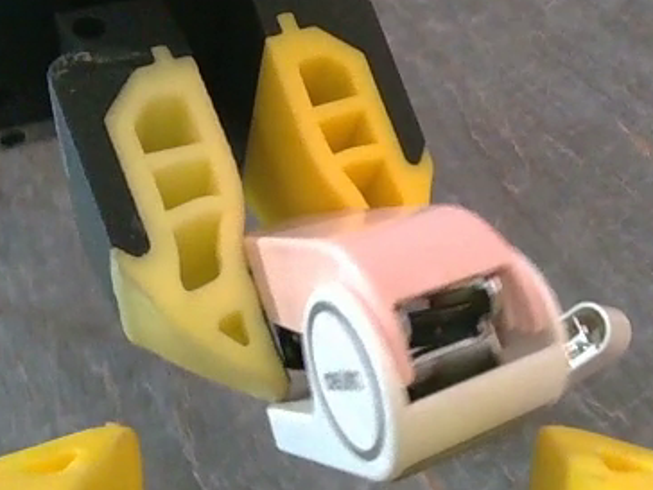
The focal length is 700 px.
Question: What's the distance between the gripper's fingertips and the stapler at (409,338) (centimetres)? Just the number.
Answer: 2

